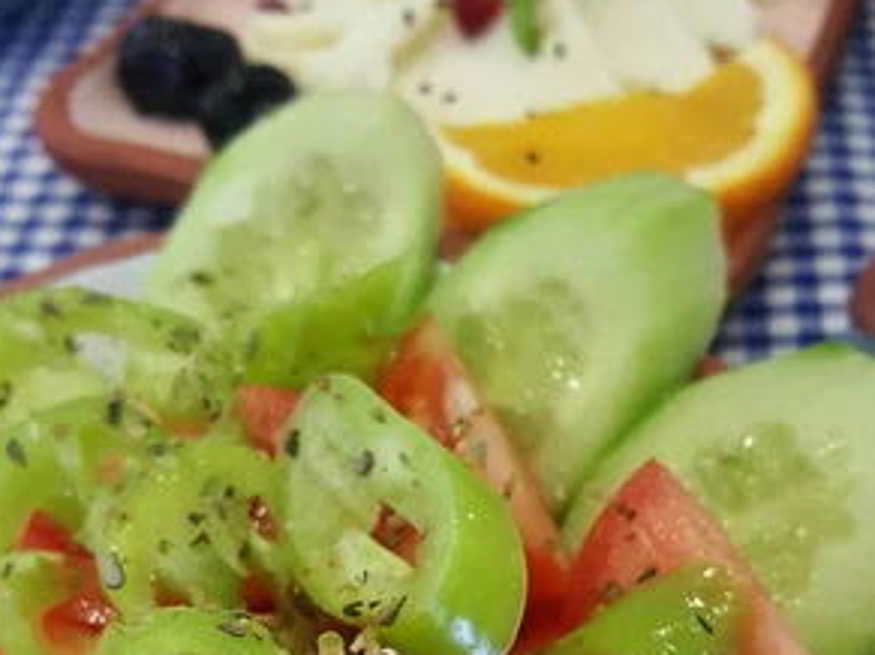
Tell me if the black olive seen at (172, 64) would slide into a 0.8 centimetres opening without touching the sides. (Y/N)
N
what length is the orange slice seen at (644, 136)
6.3 centimetres
